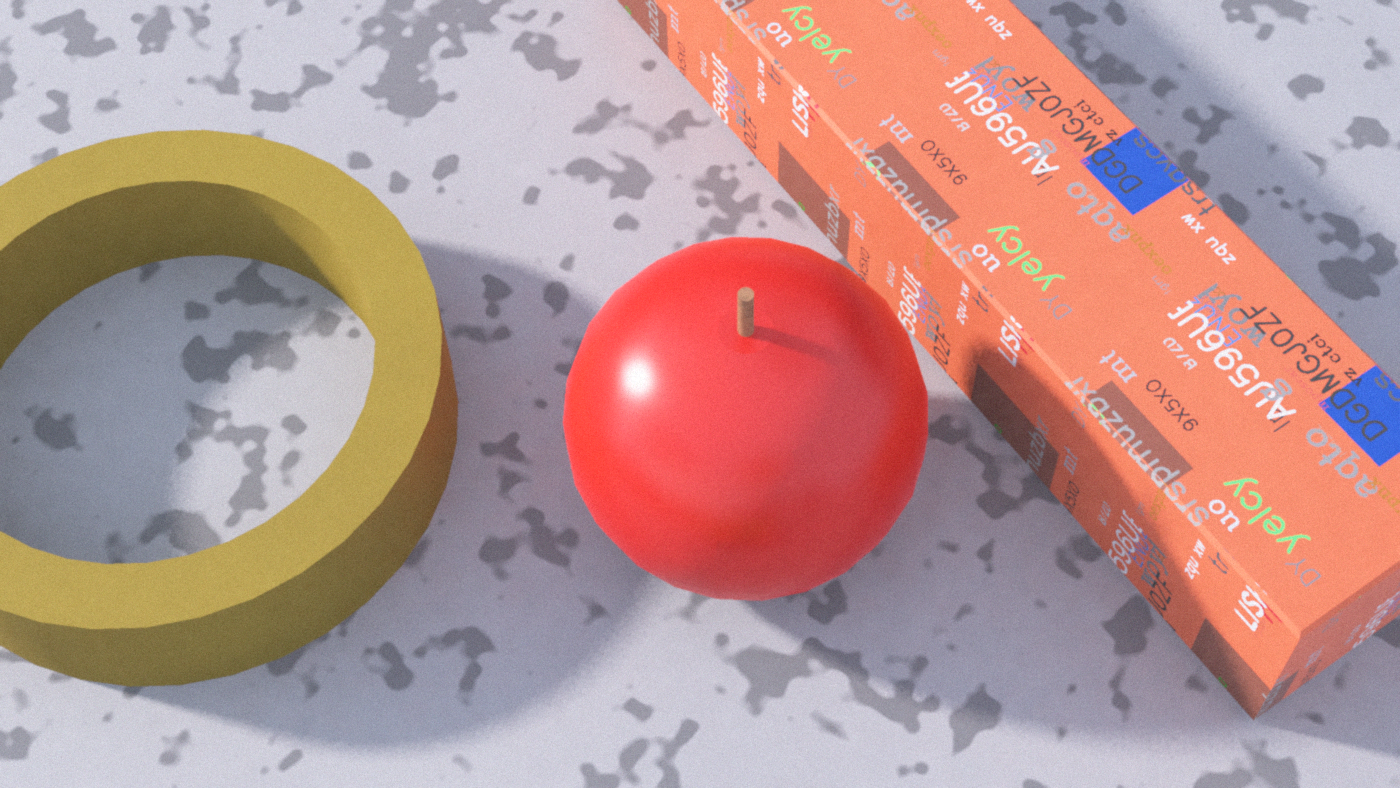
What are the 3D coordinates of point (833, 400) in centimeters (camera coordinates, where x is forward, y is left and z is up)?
(32.2, -2.0, -0.1)

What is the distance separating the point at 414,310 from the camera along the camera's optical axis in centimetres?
36.3

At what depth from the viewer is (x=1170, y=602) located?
13.83 inches

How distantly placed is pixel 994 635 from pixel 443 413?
0.10 meters

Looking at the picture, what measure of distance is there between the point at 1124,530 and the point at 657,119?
0.413ft

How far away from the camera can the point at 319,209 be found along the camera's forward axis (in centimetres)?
37.5

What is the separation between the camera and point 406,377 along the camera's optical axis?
357 millimetres

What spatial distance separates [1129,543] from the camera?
1.158 feet

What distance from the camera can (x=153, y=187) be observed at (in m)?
0.38

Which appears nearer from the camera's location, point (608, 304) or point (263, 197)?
point (608, 304)

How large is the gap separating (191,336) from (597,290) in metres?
0.08

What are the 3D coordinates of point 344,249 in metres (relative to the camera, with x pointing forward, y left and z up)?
(0.370, 0.062, 0.025)

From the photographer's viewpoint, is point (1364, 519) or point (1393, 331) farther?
point (1393, 331)

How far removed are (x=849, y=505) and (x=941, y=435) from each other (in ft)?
0.18

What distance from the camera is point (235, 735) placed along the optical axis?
13.81 inches

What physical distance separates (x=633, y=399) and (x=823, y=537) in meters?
0.04

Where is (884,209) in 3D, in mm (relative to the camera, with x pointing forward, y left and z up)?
(368, -32, 32)

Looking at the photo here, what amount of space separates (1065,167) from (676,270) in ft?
0.25

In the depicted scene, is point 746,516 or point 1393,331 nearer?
point 746,516

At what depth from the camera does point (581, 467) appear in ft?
1.10

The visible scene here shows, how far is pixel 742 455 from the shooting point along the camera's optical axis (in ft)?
1.04
